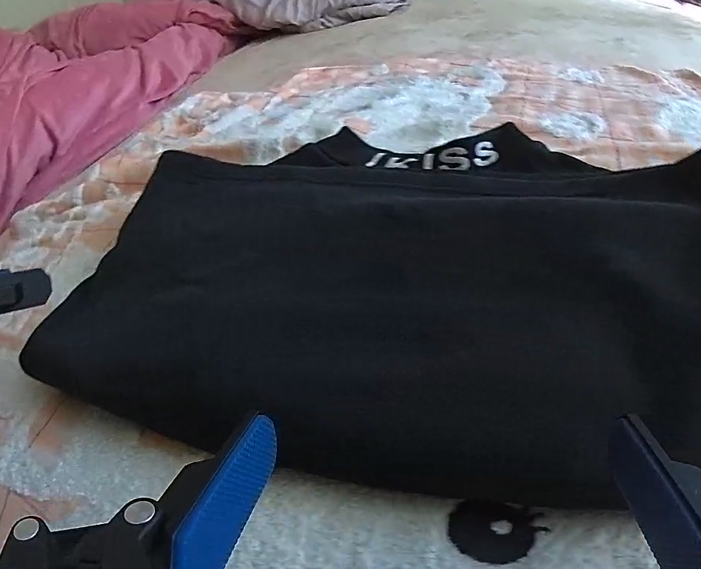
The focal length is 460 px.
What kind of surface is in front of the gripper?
It is a soft surface that looks like a bed, covered with a patterned orange and white blanket.
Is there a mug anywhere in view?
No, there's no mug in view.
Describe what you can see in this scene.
A folded black garment with pale lettering on its collar lies on an orange and white patterned blanket. Pink bedding is bunched up at the upper left, with some greyish-purple fabric behind it. Gripper jaws, one of them bright blue, reach in from the bottom of the view.
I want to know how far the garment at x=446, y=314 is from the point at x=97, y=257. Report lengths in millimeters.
Approximately 304 mm
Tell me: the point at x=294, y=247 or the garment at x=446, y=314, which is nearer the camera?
The garment at x=446, y=314
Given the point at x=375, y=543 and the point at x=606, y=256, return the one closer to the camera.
The point at x=375, y=543
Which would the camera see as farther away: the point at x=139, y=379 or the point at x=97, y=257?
The point at x=97, y=257
